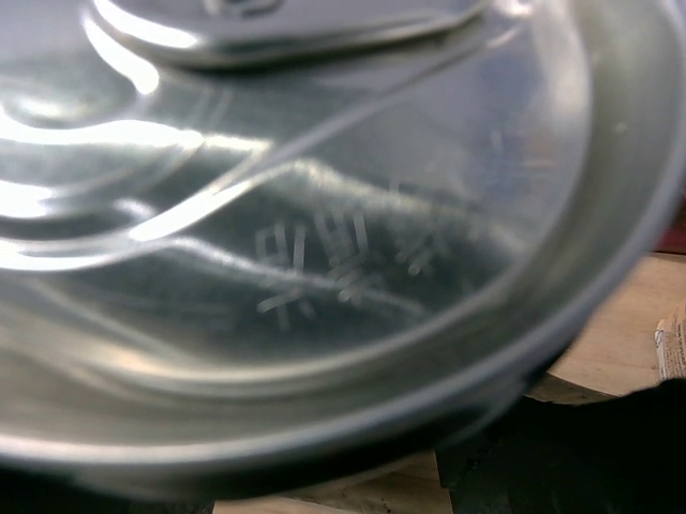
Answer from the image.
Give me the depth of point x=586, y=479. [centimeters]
Around 3.0 cm.
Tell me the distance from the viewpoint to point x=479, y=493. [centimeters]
I'd estimate 2.9 cm.
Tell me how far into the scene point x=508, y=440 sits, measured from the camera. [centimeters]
The depth is 3.1 cm.
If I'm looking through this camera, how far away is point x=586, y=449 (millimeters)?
31 mm from the camera.
